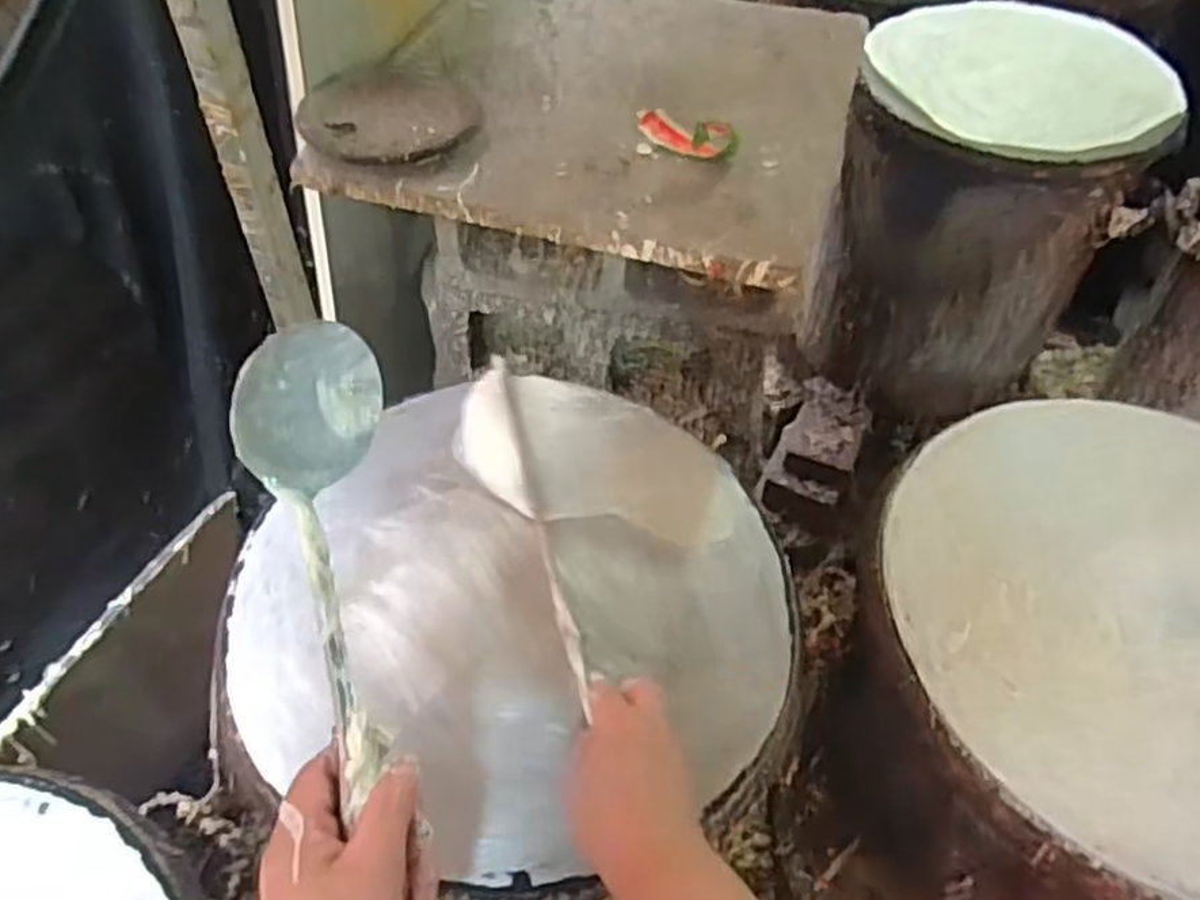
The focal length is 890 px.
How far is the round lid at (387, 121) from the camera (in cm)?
77.3
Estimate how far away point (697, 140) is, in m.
0.725
